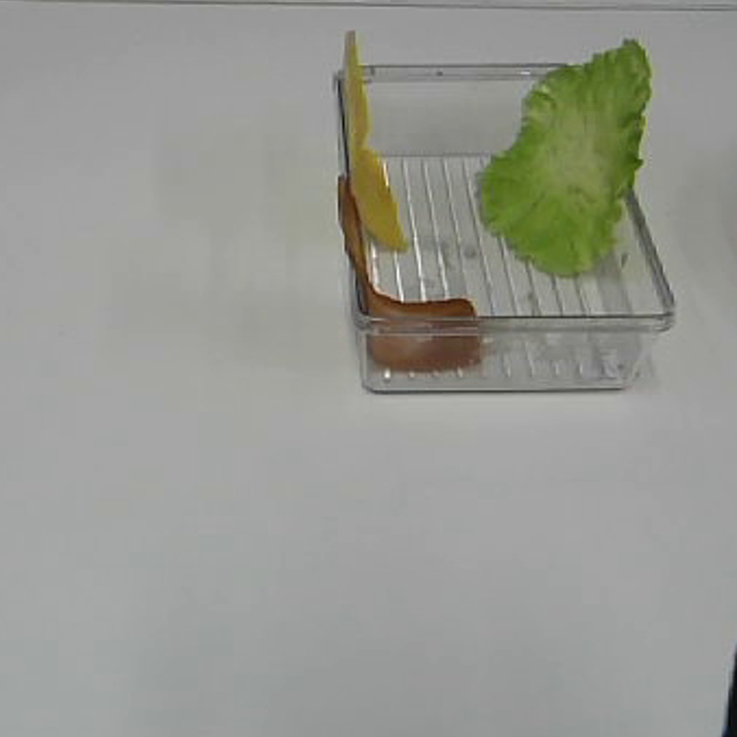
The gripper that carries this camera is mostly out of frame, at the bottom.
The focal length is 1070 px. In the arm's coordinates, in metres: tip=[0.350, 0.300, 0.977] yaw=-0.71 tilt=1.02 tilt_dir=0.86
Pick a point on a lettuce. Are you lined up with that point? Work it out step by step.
Lettuce: pixel (570, 155)
Where the gripper would land if it went straight down: below the picture
Error right in the picture ≈ 0.136 m
Error up in the picture ≈ 0.367 m
Picture right, in the arm's axes = (cos(yaw), sin(yaw)) = (cos(-0.71), sin(-0.71)) = (0.758, -0.652)
Picture up, in the arm's axes = (-sin(yaw), cos(yaw)) = (0.652, 0.758)
Move = error right · picture right + error up · picture up = 0.136 · (0.758, -0.652) + 0.367 · (0.652, 0.758) = (0.342, 0.190) m
New position = tip + move = (0.350, 0.300) + (0.342, 0.190) = (0.692, 0.490) m
Distance to move = √(0.342² + 0.190²) = 0.391 m
Lined up (within 0.02 m)? 0.391 ≥ 0.02, so no
